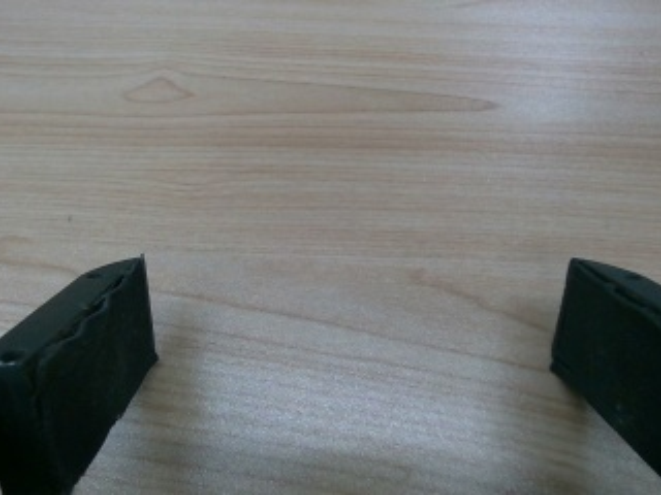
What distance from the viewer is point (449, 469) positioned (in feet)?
0.292

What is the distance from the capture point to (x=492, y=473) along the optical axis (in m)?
0.089

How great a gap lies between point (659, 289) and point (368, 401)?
56 millimetres

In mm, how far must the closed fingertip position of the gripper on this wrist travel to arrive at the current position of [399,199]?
24

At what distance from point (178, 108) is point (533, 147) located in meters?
0.104

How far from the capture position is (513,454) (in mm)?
90

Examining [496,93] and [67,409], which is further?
[496,93]

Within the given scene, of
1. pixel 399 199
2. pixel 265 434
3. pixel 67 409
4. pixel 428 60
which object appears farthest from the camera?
pixel 428 60

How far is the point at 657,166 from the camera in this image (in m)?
0.125

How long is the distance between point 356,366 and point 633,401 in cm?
5.0

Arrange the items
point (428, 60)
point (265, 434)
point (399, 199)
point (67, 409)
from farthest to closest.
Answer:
point (428, 60)
point (399, 199)
point (265, 434)
point (67, 409)

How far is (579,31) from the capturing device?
15.1 centimetres

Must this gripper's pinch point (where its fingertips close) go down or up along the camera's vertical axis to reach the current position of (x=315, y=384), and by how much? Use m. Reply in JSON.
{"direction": "down", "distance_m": 0.023}

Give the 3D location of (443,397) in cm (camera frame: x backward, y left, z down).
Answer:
(-9.6, -2.4, 3.2)

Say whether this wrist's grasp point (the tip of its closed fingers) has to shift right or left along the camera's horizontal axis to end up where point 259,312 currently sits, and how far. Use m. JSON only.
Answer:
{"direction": "left", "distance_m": 0.021}

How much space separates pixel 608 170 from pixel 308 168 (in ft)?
0.267

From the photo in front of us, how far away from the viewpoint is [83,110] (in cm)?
13.3

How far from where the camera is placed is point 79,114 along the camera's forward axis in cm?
13.3

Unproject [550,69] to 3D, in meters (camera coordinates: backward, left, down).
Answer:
(-0.142, -0.069, -0.056)

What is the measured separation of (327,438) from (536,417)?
43 millimetres

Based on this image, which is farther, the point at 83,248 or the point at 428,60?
the point at 428,60

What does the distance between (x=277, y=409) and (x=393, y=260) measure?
4.4cm

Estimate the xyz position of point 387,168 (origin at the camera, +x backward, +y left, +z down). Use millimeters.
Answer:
(-124, -15, -22)

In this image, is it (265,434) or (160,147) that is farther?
(160,147)

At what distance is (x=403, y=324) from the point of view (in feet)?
0.337

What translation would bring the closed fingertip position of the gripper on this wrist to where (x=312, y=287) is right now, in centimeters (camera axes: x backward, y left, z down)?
(0.6, 0.9, 0.3)

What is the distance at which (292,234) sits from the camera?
11.4 centimetres
